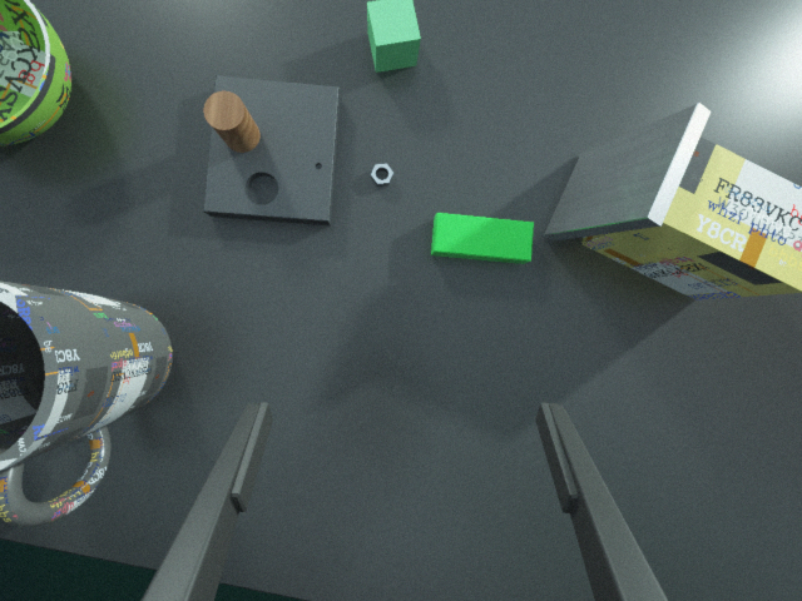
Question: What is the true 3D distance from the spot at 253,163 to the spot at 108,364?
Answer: 5.6 inches.

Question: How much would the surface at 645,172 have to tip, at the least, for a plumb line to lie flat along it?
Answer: 13°.

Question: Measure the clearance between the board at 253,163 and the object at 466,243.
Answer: 2.7 inches.

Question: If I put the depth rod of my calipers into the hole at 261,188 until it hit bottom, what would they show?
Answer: 0.3 inches.

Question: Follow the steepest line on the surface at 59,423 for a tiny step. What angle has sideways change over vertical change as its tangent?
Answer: 1°.

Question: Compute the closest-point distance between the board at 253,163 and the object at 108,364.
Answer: 2.8 inches.

